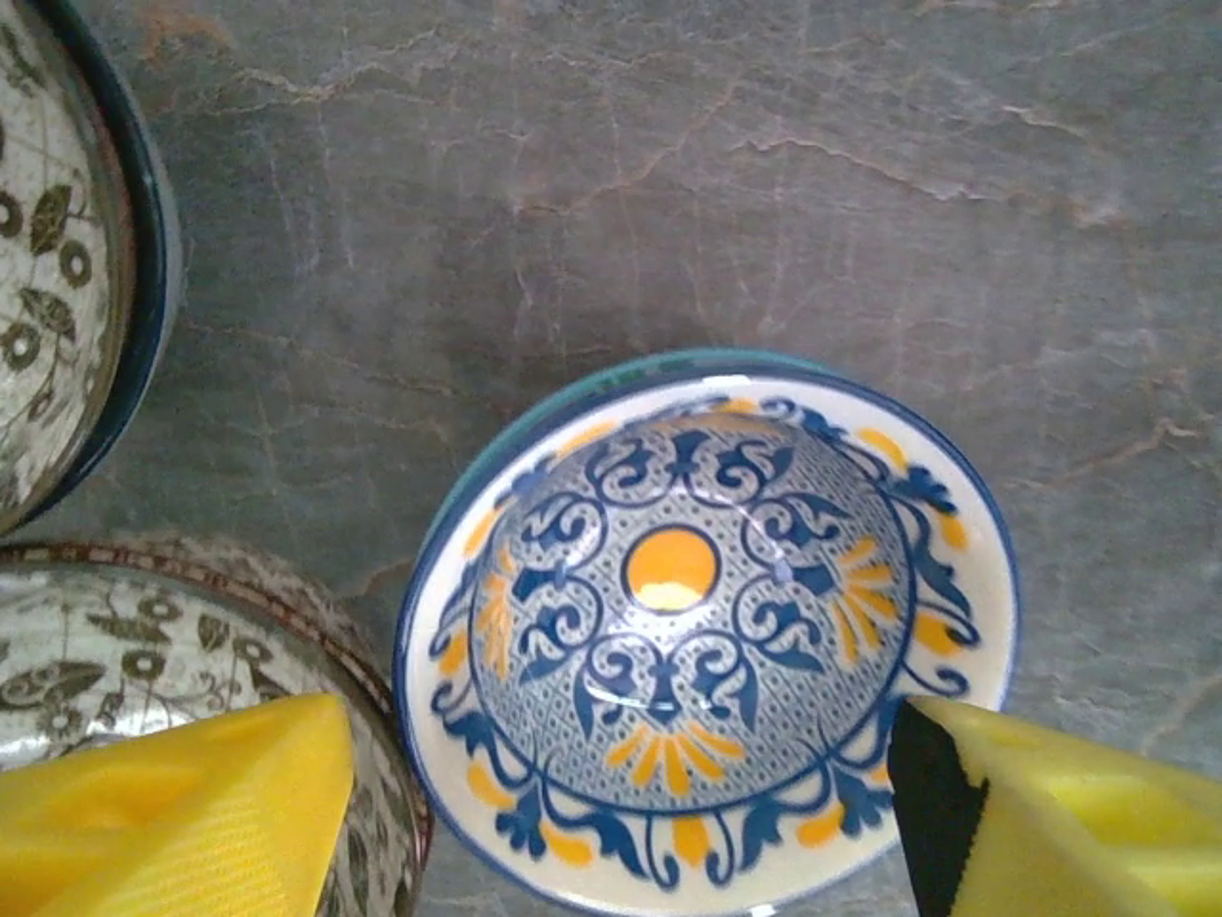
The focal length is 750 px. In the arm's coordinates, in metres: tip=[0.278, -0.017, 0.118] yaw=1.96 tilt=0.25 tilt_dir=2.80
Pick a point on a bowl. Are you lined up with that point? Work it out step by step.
Bowl: pixel (684, 591)
Spot straight below the gripper: (554, 523)
Offset right in the picture ≈ 0.032 m
Offset up in the picture ≈ -0.022 m
Picture right, in the arm's axes = (cos(yaw), sin(yaw)) = (cos(1.96), sin(1.96)) = (-0.379, 0.925)
Picture up, in the arm's axes = (-sin(yaw), cos(yaw)) = (-0.925, -0.379)
Move = offset right * picture right + offset up * picture up = 0.032 * (-0.379, 0.925) + (-0.022) * (-0.925, -0.379) = (0.008, 0.038) m
New position = tip + move = (0.278, -0.017) + (0.008, 0.038) = (0.286, 0.021) m
Length of the move = sqrt(0.008^2 + 0.038^2) = 0.039 m
Lined up (within 0.02 m)? 0.039 >= 0.02, so no
